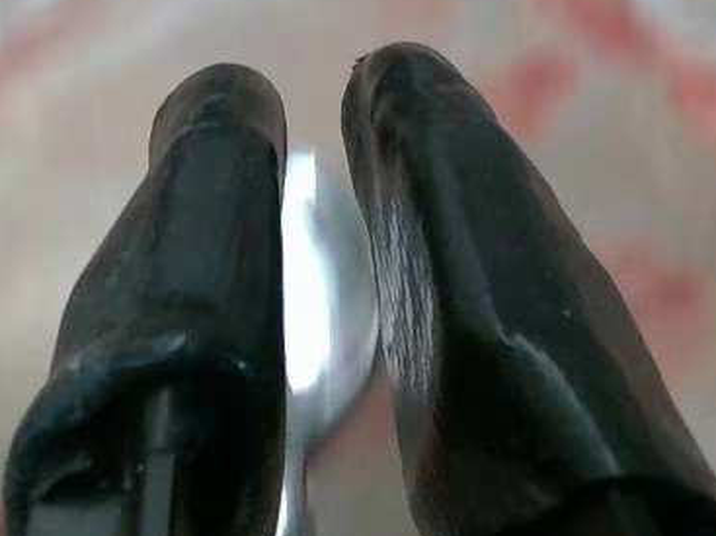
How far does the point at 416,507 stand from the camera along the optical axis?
8.0 cm

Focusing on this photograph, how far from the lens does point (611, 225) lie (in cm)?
18.5

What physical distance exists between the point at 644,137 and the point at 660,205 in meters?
0.024

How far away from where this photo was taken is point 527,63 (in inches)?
8.81

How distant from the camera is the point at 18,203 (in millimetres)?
186

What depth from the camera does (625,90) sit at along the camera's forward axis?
8.48 inches

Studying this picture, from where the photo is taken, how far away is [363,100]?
9.0cm

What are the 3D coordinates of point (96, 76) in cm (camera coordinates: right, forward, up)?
(-7.5, 21.7, 5.5)

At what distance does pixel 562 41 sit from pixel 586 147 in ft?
0.148

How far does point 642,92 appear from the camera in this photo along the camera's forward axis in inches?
8.46

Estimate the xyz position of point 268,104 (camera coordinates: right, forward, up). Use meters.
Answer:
(-0.010, 0.088, 0.019)

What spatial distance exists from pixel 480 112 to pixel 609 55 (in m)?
0.163

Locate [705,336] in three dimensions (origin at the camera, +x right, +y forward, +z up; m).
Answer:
(0.070, 0.166, -0.013)

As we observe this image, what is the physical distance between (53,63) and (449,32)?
11.8 cm

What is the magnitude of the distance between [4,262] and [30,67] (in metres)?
0.076

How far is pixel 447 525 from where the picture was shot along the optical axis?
7.5 centimetres

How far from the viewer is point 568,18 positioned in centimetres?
23.7

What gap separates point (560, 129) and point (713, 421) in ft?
0.274
